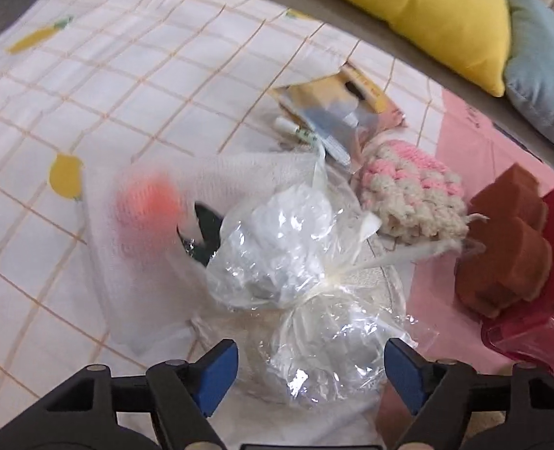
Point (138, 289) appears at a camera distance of 16 centimetres.
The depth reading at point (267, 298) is 15 centimetres.
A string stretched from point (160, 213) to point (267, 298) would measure 7 centimetres.
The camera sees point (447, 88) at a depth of 42 centimetres.
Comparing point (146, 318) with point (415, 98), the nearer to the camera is point (146, 318).
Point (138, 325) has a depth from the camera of 16 centimetres.
